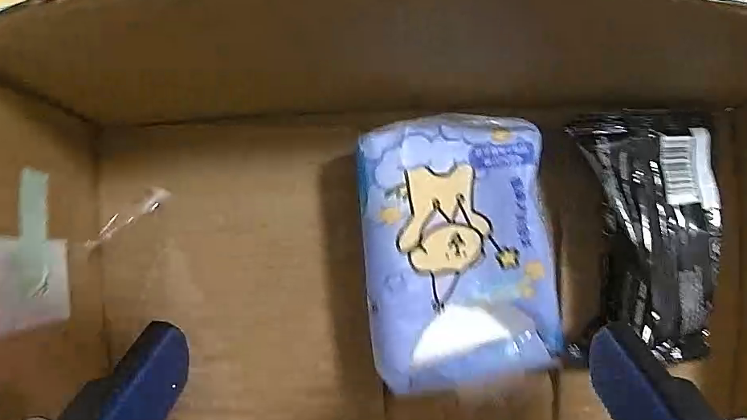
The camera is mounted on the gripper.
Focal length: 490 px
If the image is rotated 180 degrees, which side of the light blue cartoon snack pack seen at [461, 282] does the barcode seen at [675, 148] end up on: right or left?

left

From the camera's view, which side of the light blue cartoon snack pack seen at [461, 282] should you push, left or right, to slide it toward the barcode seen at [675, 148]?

left

